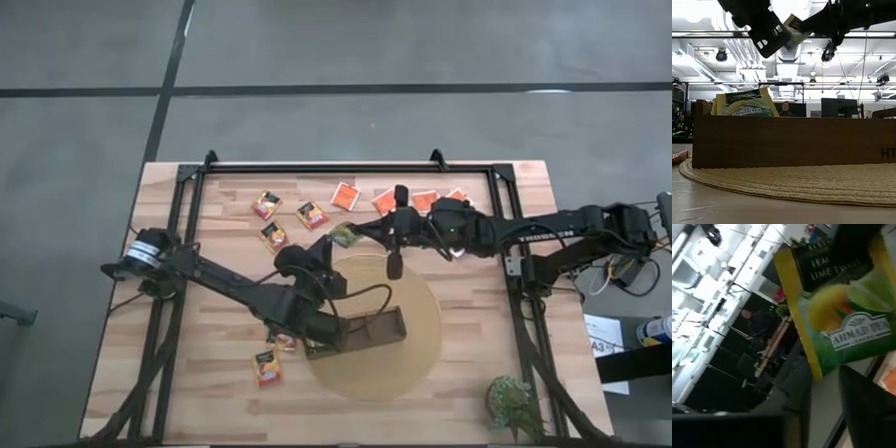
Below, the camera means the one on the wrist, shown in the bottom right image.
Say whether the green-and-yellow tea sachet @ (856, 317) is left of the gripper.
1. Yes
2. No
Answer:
2
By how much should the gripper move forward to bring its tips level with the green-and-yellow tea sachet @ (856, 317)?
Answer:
0.014m
